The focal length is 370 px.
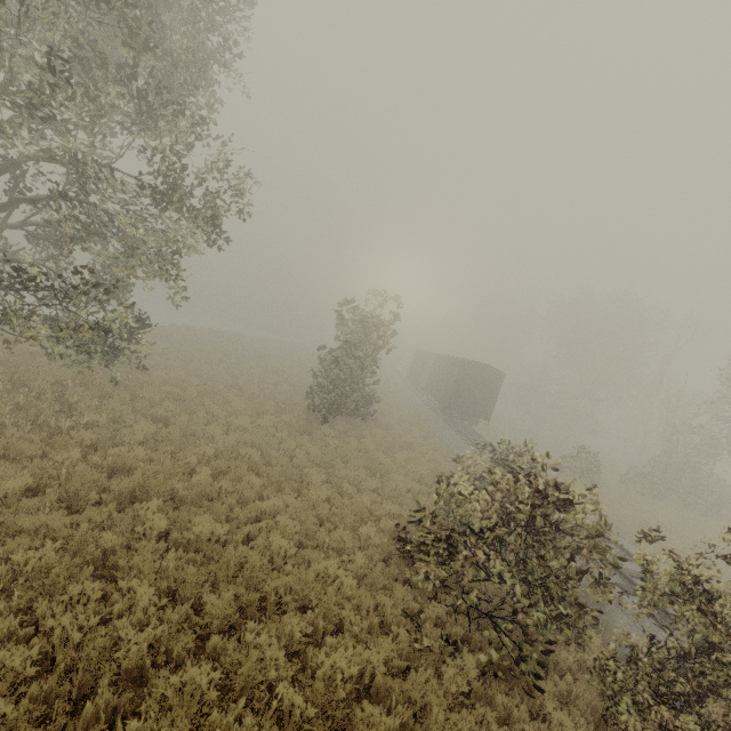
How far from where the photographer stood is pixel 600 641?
745cm

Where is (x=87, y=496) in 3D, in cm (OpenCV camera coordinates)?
(-569, 267, 747)

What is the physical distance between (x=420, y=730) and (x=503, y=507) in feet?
11.9

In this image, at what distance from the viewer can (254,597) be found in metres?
5.91

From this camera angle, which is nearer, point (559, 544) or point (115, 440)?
point (559, 544)

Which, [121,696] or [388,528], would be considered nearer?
[121,696]

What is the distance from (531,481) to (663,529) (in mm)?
17055

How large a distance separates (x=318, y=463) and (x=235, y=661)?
27.3 feet

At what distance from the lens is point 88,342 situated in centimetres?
1054

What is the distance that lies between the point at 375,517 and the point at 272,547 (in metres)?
3.72

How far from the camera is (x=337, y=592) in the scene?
23.0 ft

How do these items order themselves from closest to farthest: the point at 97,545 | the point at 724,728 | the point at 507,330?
the point at 724,728 < the point at 97,545 < the point at 507,330

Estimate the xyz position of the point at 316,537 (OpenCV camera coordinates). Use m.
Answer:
(-1.13, 4.02, 8.54)

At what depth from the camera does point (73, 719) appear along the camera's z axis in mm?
4043

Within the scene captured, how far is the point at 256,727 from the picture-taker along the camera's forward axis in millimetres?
4285

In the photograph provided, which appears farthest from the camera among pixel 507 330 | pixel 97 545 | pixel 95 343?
pixel 507 330

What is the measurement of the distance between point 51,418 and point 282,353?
107 feet

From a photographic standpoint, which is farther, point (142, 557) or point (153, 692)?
point (142, 557)

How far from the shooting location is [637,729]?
15.4ft

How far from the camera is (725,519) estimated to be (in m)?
24.5

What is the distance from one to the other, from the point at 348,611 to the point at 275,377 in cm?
2167

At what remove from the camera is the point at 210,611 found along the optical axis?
18.5ft

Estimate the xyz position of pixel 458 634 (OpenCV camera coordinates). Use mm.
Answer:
(1741, 5031, 6836)
